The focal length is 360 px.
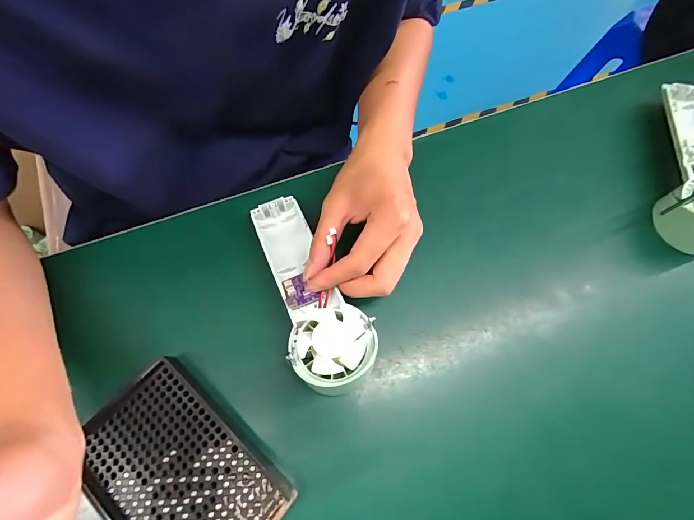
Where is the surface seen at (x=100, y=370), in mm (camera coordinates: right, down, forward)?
(-206, 92, 302)

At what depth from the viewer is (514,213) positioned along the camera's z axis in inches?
13.98

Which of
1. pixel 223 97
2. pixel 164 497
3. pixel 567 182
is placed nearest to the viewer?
pixel 164 497

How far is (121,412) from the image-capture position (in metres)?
0.264

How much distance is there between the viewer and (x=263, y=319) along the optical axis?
1.157 feet

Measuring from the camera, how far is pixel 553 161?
0.381m

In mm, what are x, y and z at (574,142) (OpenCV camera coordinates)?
(245, -127, 392)

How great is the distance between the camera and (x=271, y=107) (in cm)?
37.6

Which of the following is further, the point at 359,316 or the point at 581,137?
the point at 581,137

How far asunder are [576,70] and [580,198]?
89.9cm

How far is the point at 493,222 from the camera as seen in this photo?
1.167ft

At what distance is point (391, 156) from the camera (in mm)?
294

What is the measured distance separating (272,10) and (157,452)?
333 mm

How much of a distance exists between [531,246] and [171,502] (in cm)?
35.2

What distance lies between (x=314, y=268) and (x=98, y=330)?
19.8 centimetres

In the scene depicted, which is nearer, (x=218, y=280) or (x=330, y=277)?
(x=330, y=277)

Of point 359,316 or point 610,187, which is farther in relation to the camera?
point 610,187

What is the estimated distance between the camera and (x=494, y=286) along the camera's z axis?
1.087 feet

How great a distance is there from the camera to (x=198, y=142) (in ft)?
1.225

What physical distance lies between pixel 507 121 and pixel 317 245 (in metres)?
0.286

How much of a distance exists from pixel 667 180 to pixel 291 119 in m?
0.380

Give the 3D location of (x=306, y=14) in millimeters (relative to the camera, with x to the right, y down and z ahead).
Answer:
(-33, -198, 293)

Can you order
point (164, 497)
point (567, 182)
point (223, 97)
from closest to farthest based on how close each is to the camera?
point (164, 497) < point (223, 97) < point (567, 182)
